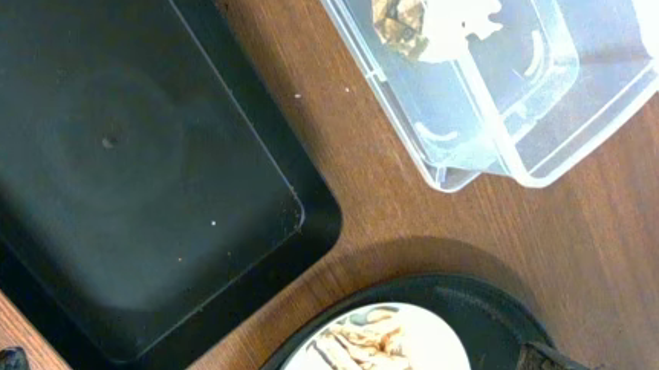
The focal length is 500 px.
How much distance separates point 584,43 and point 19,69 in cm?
43.5

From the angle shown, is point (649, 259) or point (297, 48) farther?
point (649, 259)

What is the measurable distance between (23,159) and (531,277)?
425 mm

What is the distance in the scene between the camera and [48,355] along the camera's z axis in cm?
28.6

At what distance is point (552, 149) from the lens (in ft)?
1.117

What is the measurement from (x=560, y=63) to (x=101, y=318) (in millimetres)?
427

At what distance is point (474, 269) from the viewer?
1.442 feet

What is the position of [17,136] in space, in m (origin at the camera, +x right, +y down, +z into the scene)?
(-0.179, -0.028, 0.268)

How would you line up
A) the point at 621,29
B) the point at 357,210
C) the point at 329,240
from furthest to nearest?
the point at 621,29 > the point at 357,210 > the point at 329,240

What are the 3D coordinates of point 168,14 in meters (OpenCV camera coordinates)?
(-0.101, -0.107, 0.303)

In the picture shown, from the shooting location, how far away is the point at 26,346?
279 mm

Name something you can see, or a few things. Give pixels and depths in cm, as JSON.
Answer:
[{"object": "shallow black tray", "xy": [95, 150], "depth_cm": 28.8}]

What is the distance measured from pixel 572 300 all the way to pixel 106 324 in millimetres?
426

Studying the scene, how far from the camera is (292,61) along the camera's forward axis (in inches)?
13.65

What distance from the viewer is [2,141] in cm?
26.4

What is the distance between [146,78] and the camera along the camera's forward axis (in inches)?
11.78

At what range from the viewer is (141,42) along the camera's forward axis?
0.974 ft

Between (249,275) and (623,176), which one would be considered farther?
(623,176)
